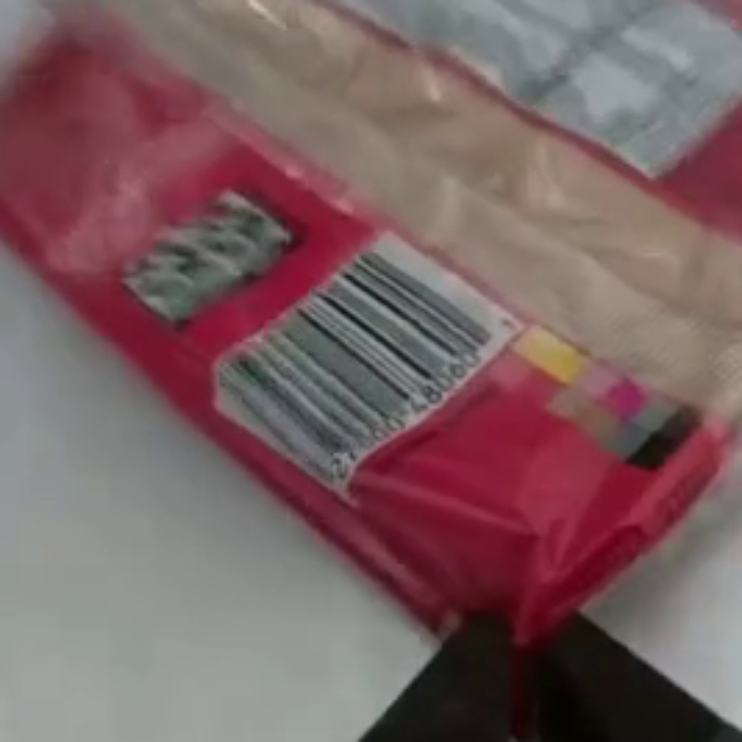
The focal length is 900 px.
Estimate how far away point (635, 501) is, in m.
0.10
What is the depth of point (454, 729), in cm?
7.3
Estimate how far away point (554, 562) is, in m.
0.10
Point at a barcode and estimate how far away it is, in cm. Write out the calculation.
Position in the image: (368, 357)
Opposite edges: (261, 441), (454, 278)
Apparent size = √((454 - 261)² + (441 - 278)²) = 253 px
Actual size ≈ 3.4 cm
Distance = focal length × actual size / apparent size = 900 × 3.4 / 253 = 12.1 cm
